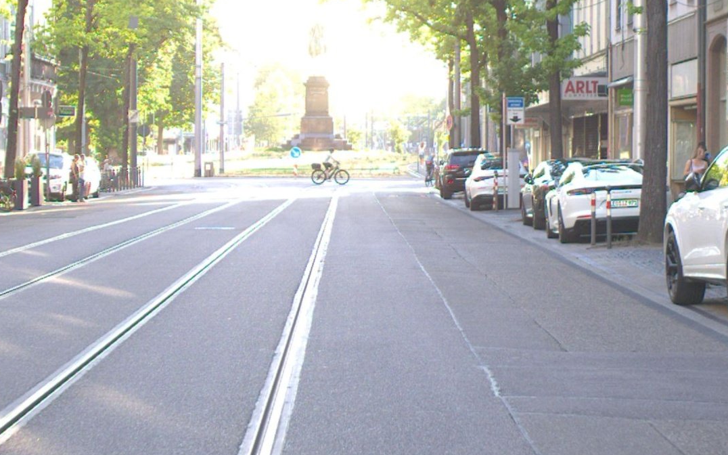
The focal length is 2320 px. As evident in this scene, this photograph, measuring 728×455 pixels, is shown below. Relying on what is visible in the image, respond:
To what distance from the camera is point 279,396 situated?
14.3 m

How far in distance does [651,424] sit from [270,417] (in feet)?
7.20

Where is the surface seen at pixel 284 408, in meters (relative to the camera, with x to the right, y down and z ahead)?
(-0.47, 1.06, 13.68)

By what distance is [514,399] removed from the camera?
1440 cm

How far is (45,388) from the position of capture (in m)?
14.7

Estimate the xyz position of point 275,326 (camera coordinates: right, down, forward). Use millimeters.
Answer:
(-756, 841, 19960)

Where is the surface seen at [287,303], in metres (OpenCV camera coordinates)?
(-0.74, 0.74, 22.74)

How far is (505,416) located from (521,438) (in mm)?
924

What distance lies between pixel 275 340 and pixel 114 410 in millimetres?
4993

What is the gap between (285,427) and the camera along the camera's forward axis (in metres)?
13.1

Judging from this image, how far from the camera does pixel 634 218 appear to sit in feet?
127

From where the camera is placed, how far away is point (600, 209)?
38818mm

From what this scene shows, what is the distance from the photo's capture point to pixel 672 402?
14281 millimetres

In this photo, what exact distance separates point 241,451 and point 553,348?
6.76m

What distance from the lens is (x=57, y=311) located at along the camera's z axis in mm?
21231

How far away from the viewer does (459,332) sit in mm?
19263
